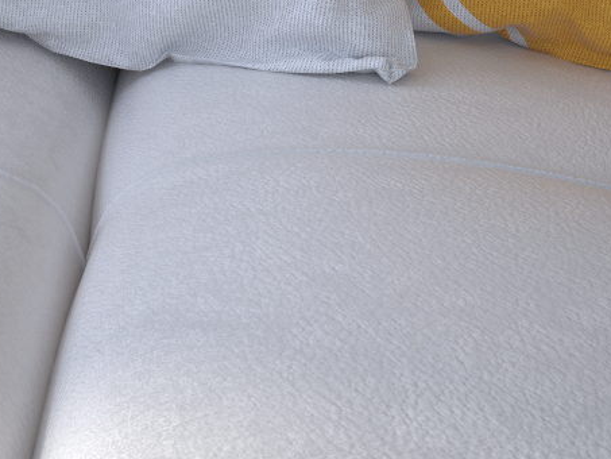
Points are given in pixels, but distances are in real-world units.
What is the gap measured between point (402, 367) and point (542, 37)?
0.51m

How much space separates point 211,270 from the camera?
0.65 metres

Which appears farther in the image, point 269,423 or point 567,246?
point 567,246

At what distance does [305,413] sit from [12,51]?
56cm

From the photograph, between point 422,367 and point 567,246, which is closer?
point 422,367

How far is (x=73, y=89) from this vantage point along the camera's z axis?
974mm

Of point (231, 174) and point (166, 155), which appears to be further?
point (166, 155)

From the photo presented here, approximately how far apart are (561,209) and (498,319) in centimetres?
15

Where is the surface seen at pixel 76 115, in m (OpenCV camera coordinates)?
(-0.18, -0.09, 0.94)

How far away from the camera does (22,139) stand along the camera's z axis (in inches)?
33.2

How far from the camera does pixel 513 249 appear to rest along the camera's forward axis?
26.3 inches

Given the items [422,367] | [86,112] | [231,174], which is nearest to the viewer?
[422,367]

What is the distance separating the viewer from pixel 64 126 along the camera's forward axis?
35.6 inches

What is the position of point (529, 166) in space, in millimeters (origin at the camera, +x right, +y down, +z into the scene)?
(150, -43, 820)

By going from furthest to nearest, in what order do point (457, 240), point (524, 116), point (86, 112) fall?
point (86, 112)
point (524, 116)
point (457, 240)

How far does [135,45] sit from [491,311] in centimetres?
47

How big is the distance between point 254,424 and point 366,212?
0.21m

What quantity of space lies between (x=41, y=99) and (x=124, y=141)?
85mm

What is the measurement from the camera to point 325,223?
2.25ft

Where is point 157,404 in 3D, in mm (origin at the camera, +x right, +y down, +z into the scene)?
(-67, 78, 542)

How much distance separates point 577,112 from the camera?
908mm

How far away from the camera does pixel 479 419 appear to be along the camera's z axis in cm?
53

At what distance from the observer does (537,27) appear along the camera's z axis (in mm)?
975
